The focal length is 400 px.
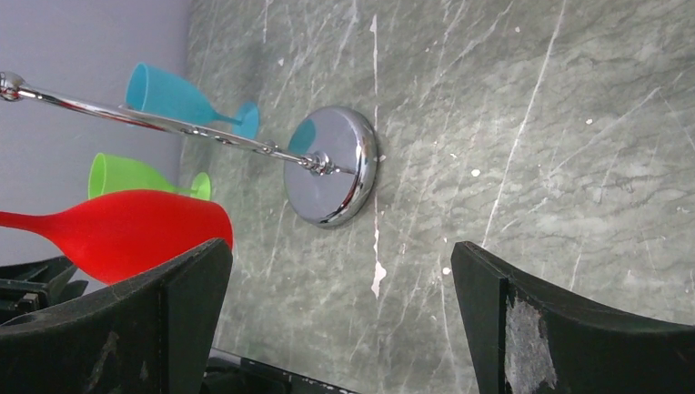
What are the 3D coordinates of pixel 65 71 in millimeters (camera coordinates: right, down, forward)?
(-490, -218, 691)

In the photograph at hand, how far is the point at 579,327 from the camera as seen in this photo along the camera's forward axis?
0.215ft

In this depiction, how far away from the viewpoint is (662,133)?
266 millimetres

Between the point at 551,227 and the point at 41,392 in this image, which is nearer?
the point at 41,392

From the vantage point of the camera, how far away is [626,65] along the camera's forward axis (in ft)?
0.938

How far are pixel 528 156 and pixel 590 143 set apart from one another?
0.046 meters

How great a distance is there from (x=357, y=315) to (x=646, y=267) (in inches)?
10.70

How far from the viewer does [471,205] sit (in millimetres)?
357

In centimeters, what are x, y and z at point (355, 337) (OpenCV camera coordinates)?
(0.9, 15.5, 43.4)

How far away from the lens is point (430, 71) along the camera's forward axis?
1.327 feet

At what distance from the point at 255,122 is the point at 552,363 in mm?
591

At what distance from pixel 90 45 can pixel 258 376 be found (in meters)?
0.652

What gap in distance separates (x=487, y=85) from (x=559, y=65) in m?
0.061

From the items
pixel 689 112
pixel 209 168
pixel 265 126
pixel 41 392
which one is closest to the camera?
pixel 41 392

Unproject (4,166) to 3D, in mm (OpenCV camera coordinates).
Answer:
(-533, -47, 617)

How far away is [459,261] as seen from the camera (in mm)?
138

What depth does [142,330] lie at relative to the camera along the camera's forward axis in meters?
0.089

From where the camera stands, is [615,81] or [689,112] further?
[615,81]

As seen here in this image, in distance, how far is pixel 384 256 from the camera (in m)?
0.418

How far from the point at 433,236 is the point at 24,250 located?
0.642 meters

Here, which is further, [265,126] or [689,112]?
[265,126]

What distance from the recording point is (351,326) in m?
0.438

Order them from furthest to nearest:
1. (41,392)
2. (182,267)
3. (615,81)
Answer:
(615,81), (182,267), (41,392)
